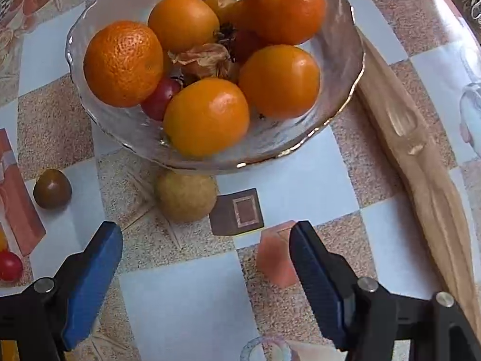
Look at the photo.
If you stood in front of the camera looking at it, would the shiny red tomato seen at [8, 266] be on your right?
yes

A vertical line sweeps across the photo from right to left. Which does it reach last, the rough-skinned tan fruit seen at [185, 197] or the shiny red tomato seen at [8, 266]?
the shiny red tomato

